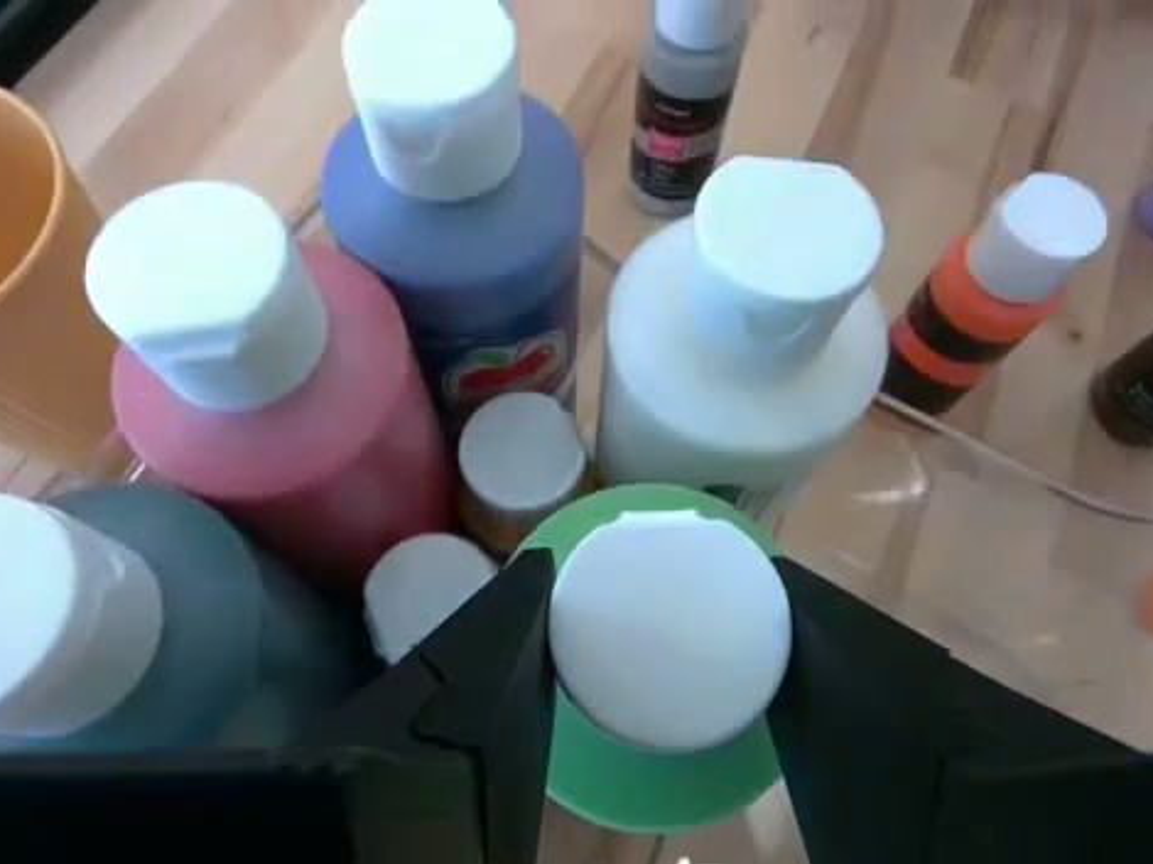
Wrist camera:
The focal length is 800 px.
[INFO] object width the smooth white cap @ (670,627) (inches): 1
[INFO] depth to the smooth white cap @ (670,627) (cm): 9
